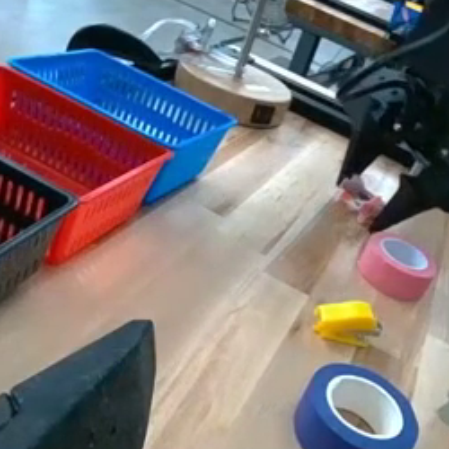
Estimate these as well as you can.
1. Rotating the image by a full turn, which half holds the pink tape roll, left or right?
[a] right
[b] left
a
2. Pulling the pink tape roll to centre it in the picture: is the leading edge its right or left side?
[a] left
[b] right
a
